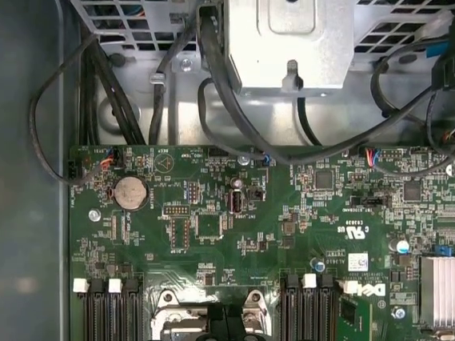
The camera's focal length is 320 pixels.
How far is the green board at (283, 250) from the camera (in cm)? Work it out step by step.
Physical span: about 22.7 cm
Edge pixels: (69, 221), (419, 270)
Apparent span = sqrt((419 - 69)^2 + (270 - 221)^2) = 353 px
Distance = focal length * physical span / apparent span = 320 * 22.7 / 353 = 20.6 cm
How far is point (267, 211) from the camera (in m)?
0.202
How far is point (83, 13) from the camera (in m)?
0.163
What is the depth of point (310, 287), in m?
0.193
